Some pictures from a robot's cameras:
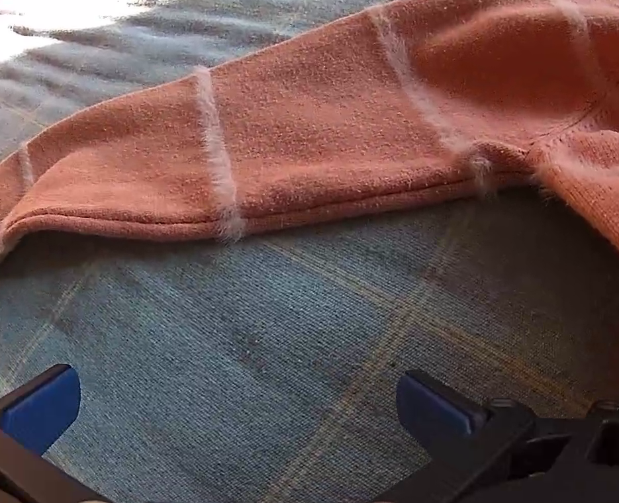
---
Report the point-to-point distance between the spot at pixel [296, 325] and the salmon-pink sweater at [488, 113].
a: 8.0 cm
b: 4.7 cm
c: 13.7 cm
c
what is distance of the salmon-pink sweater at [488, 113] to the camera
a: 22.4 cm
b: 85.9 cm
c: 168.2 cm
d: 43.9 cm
a
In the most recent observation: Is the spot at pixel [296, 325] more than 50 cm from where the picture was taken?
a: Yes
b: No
b
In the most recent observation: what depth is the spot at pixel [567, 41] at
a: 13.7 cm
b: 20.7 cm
b
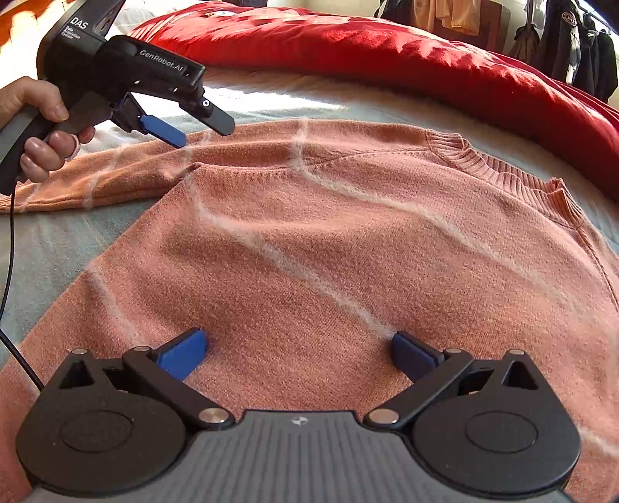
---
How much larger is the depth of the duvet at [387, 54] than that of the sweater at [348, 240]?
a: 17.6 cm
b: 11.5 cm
a
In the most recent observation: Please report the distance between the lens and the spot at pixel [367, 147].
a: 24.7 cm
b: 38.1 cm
a
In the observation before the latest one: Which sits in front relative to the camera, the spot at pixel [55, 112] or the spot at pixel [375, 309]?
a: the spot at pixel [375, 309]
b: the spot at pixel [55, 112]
a
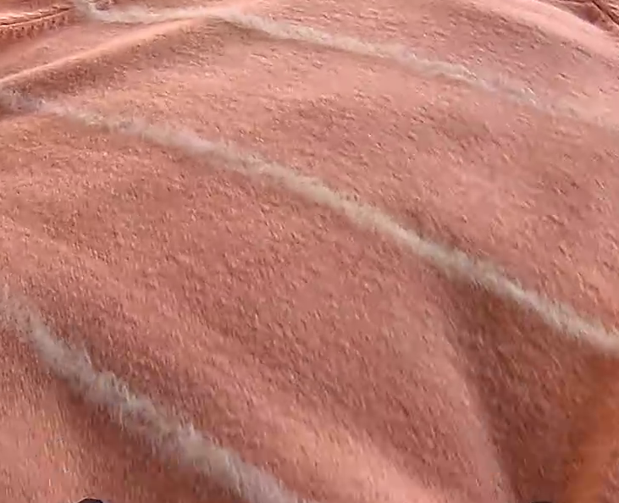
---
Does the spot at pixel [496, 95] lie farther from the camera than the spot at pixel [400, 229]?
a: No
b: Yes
b
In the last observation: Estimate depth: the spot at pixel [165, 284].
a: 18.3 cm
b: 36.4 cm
a
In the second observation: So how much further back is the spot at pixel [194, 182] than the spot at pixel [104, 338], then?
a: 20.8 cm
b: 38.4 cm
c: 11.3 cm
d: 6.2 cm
d
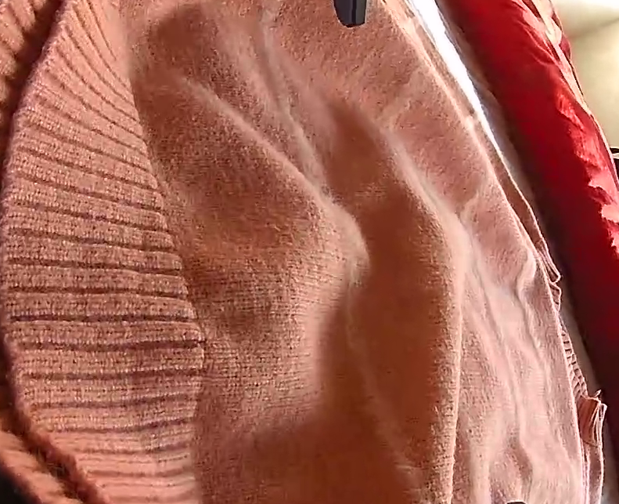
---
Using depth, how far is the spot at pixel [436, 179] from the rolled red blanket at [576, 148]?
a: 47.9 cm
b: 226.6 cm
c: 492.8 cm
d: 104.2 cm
a
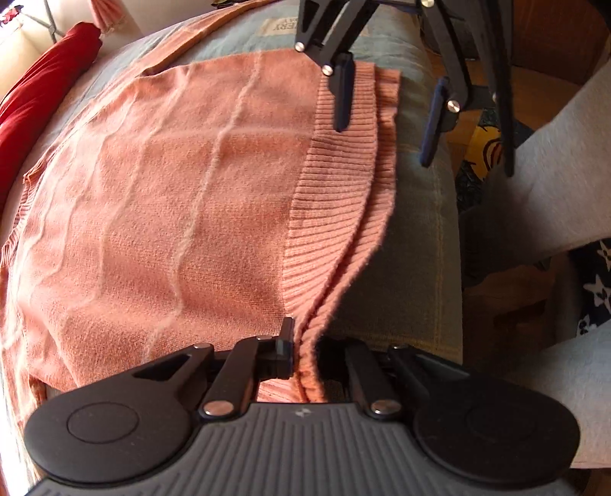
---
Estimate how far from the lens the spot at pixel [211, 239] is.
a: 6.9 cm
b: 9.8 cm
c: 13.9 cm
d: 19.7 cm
d
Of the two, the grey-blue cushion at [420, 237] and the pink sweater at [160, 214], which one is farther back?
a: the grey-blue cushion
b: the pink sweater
b
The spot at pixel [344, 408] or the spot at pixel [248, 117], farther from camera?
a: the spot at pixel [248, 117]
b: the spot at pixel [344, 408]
a
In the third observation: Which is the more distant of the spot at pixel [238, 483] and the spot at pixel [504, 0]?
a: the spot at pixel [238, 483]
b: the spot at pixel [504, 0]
b
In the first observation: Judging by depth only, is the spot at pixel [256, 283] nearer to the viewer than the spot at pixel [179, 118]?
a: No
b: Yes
b
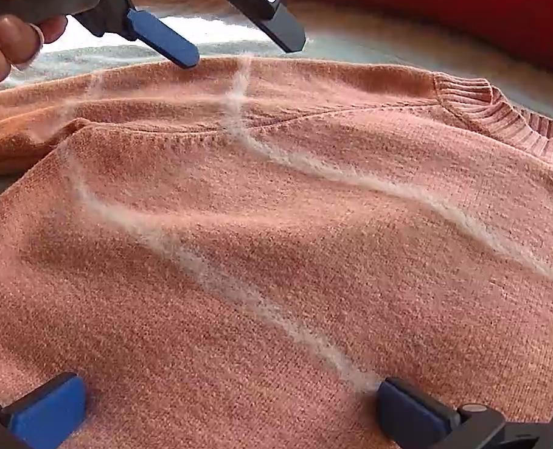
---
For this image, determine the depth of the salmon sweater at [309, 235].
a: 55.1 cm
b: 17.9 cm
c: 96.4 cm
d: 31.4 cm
b
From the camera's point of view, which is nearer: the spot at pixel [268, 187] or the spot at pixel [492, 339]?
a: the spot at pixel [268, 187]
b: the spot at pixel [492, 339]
b
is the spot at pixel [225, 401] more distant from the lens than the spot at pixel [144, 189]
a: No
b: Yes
a
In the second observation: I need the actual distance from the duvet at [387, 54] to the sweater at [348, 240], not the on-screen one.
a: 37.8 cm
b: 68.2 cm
a
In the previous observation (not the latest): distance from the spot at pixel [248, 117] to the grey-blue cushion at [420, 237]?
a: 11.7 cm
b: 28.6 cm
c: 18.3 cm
c
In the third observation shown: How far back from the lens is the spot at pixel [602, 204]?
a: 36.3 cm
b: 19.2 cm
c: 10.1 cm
b
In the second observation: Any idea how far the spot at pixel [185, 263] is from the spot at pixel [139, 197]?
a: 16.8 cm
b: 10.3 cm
b
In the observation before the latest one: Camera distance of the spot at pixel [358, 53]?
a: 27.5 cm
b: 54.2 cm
a
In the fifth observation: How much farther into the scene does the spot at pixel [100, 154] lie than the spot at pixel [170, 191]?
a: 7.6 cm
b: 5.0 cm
b
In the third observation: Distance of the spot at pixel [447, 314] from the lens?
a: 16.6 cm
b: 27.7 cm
a
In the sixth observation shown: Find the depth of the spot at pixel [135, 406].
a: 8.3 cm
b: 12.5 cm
b
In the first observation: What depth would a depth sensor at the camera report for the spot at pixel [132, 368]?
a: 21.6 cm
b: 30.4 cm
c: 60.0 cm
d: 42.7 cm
a
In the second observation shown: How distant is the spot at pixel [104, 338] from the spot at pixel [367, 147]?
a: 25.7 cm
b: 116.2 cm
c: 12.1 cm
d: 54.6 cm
a
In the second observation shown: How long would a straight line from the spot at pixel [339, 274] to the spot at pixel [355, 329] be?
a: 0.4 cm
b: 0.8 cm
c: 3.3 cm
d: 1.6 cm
c
